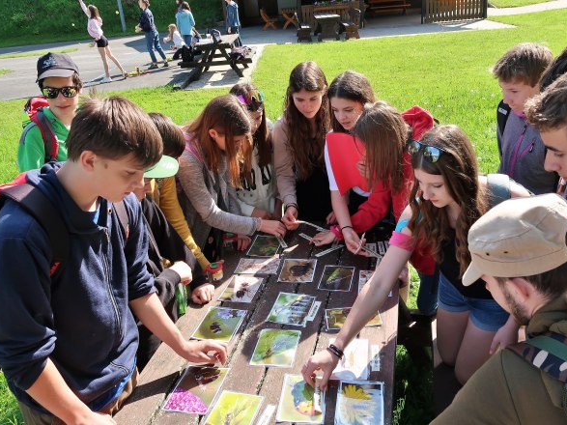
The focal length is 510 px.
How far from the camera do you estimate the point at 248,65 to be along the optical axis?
14972 mm

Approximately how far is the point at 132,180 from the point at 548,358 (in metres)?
1.56

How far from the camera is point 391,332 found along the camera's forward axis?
2471 mm

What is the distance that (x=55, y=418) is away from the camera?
214 centimetres

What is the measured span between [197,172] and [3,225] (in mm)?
1740

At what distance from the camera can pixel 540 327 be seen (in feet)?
4.53

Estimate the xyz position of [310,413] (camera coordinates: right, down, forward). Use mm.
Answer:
(108, 799, 2035)

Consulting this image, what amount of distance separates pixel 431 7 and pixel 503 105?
19.5m

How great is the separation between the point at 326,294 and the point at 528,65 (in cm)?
193

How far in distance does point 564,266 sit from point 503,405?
0.43 metres

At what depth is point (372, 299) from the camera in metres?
2.48

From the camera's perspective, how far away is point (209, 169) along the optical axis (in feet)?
11.6

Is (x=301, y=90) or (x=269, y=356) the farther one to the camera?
(x=301, y=90)

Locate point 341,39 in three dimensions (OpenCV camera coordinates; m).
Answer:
(2.15, -6.42, 18.91)

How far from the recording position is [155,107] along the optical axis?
11.1m

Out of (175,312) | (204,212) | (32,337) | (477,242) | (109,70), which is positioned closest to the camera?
(477,242)

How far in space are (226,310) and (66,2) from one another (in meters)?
30.8

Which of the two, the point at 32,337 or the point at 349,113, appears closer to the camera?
the point at 32,337

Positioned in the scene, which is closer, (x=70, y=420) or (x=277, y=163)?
(x=70, y=420)

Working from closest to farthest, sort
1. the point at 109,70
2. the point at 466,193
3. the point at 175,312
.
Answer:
the point at 466,193
the point at 175,312
the point at 109,70

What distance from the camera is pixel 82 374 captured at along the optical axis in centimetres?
218

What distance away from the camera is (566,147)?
81.0 inches

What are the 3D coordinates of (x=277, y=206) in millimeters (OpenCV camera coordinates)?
(-44, -51, 4158)
